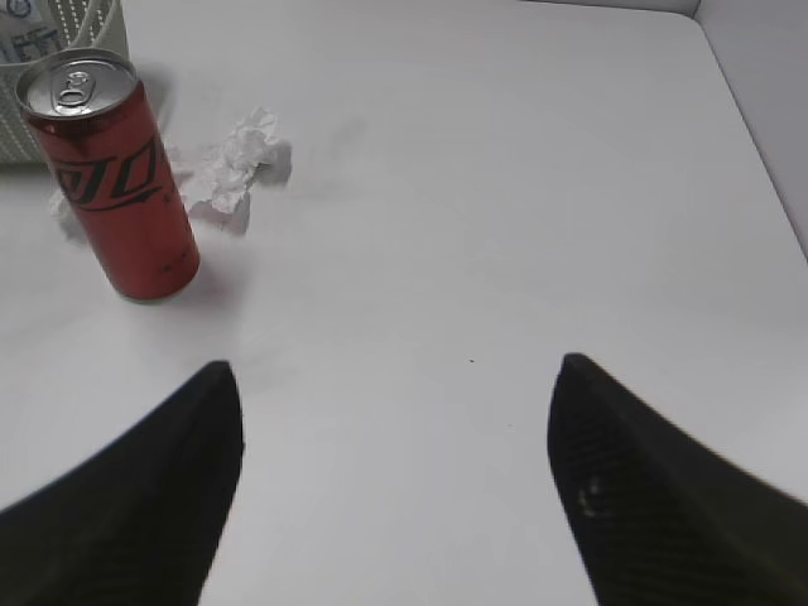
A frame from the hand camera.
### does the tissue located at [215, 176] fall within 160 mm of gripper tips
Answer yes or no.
no

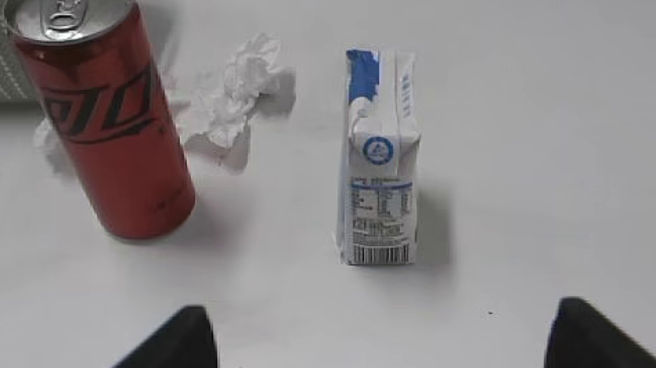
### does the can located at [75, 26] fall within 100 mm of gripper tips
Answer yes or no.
no

